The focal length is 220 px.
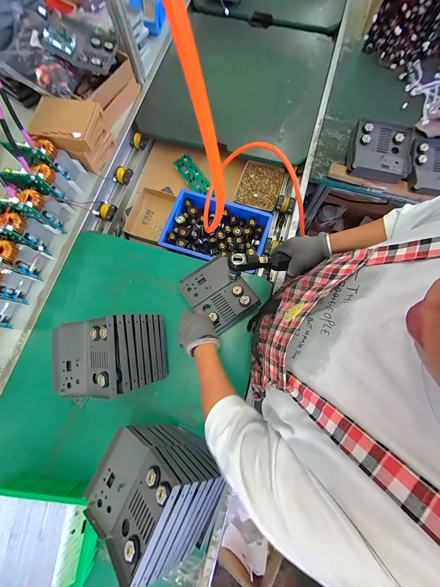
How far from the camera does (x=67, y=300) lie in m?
0.681

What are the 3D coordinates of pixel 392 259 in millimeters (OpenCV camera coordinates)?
(193, -38, 250)

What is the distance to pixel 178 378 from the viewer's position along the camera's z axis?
23.47 inches

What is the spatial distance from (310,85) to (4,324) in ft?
4.006

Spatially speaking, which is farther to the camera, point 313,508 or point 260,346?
point 260,346

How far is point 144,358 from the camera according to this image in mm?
497

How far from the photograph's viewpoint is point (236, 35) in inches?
34.00

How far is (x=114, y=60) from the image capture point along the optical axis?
70.4 cm

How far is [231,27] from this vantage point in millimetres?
869

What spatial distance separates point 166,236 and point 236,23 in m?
0.921

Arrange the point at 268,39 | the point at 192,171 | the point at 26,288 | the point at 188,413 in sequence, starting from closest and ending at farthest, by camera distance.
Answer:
1. the point at 188,413
2. the point at 26,288
3. the point at 192,171
4. the point at 268,39

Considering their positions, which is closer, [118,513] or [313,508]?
[313,508]

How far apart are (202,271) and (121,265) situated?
24.2 centimetres

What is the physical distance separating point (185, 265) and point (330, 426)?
53.3 centimetres

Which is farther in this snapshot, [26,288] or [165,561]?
[26,288]

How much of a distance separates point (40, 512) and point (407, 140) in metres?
1.322

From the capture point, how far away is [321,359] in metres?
0.252

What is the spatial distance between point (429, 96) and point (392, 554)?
124.6cm

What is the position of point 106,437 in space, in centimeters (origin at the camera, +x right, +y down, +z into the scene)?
(-30.3, 38.5, 60.0)

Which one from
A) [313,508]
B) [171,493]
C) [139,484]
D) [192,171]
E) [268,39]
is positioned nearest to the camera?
[313,508]

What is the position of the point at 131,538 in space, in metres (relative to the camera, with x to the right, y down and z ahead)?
(-0.141, 0.390, 0.356)

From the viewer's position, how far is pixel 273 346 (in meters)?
0.307

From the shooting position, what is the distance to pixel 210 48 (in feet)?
2.800
